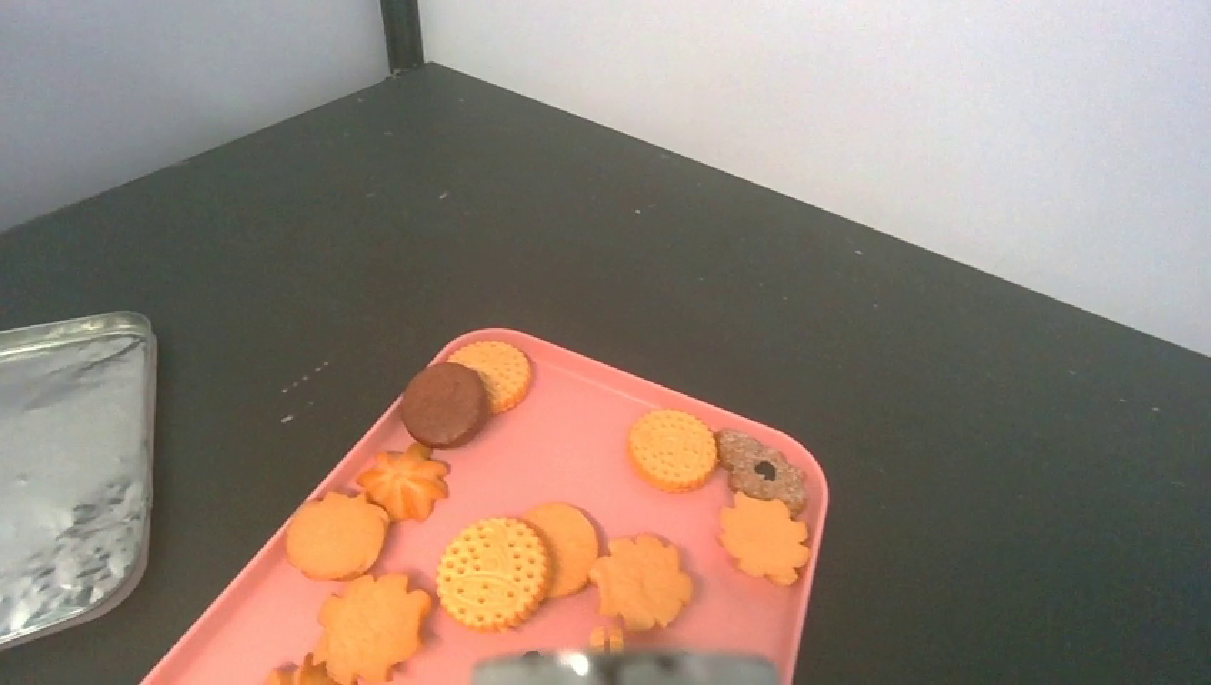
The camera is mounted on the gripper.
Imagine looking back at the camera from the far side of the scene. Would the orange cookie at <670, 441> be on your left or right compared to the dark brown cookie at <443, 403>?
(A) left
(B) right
A

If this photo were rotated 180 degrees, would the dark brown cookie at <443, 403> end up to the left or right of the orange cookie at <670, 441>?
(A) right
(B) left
A

